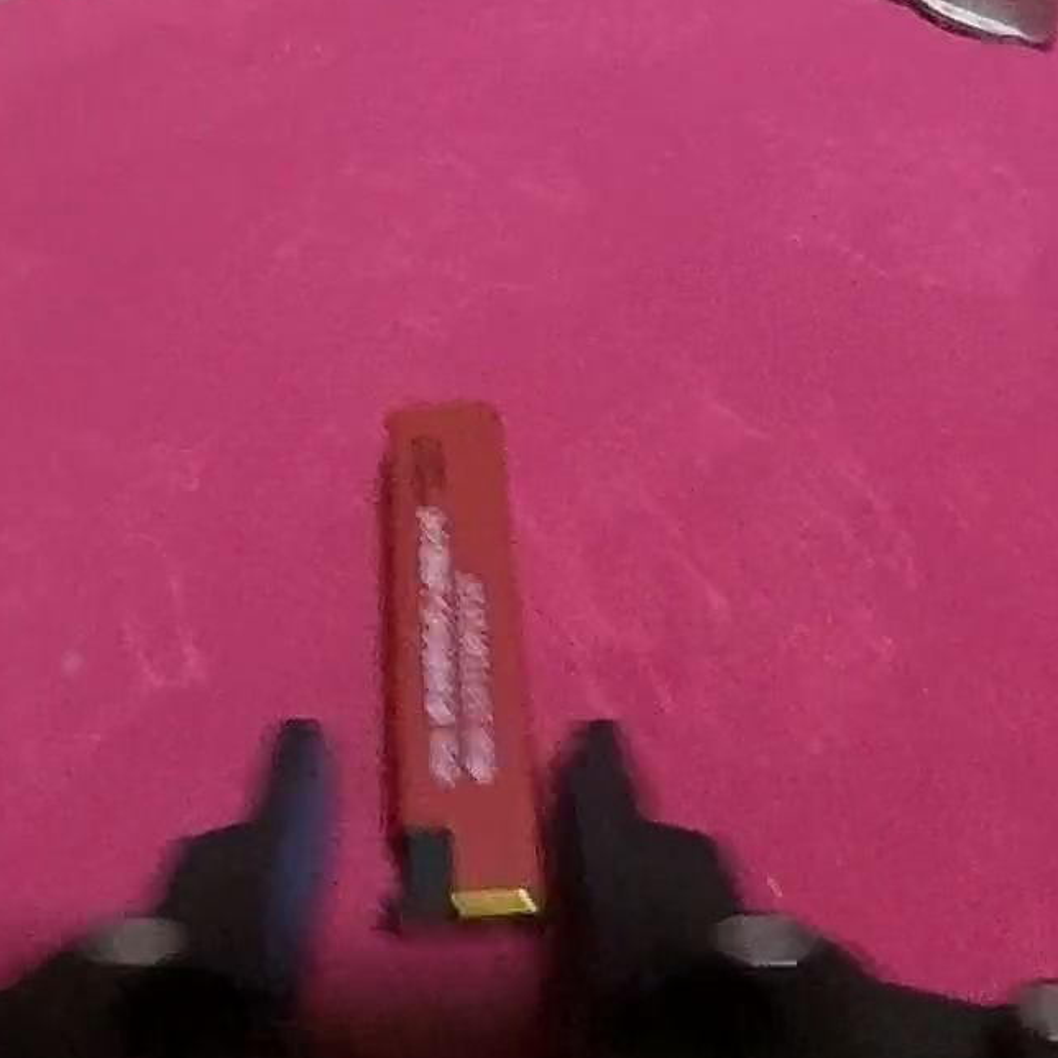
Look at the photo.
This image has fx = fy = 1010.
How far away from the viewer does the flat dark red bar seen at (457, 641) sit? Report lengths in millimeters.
Roughly 130 millimeters from the viewpoint.
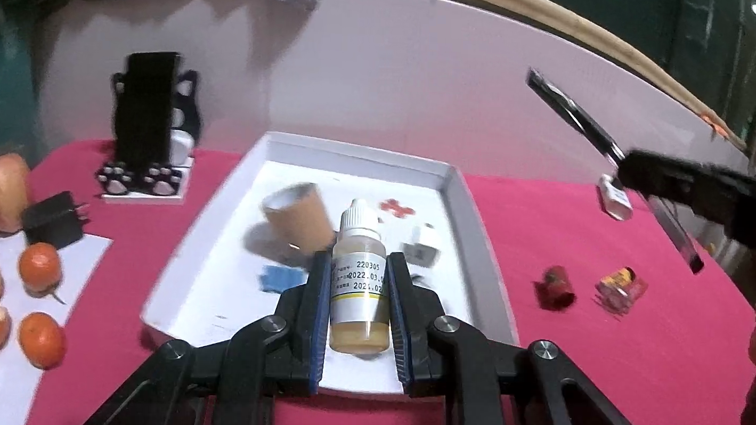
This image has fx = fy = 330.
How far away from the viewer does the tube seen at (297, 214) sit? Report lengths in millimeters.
Roughly 258 millimeters from the viewpoint.
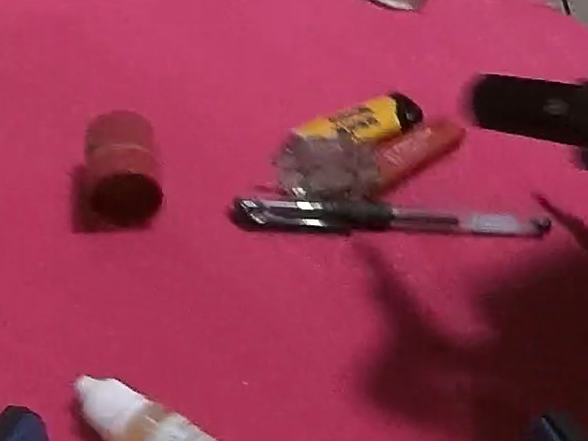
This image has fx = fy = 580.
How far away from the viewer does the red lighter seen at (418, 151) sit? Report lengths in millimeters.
Roughly 264 millimeters from the viewpoint.
